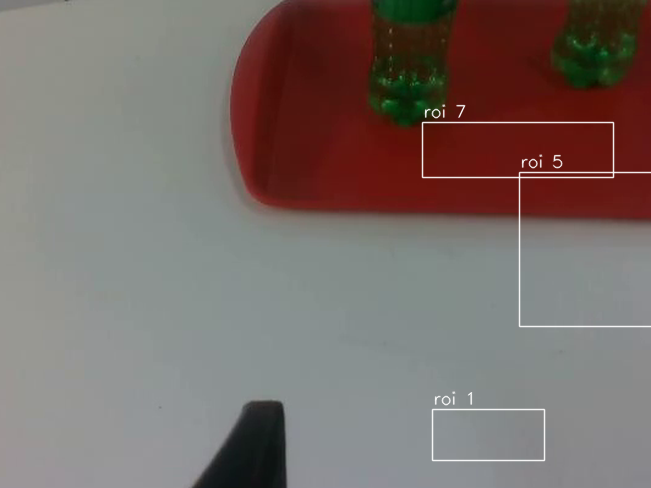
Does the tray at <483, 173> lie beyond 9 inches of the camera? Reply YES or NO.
YES
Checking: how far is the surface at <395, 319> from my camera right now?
18.5 inches
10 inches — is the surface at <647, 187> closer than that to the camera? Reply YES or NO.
NO
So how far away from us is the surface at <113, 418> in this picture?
16.9 inches
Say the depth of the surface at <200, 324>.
18.5 inches
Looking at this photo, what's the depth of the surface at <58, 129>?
23.3 inches
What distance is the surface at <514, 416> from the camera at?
16.8 inches
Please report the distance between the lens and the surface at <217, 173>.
21.9 inches
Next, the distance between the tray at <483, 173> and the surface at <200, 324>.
9.1 inches
